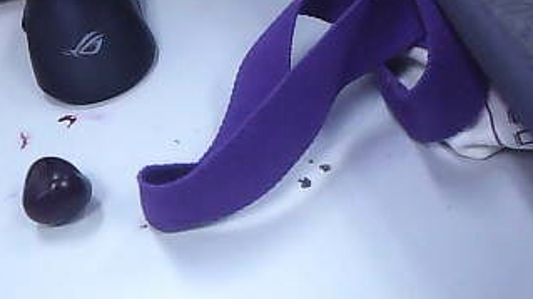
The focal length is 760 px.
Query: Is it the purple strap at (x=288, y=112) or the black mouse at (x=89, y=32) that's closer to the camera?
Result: That's the purple strap.
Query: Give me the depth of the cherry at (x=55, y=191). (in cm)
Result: The cherry at (x=55, y=191) sits about 31.2cm away.
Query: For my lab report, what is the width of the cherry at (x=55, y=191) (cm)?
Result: Somewhere near 2.9cm.
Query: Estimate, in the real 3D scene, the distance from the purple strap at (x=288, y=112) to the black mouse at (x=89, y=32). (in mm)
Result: Around 148mm.
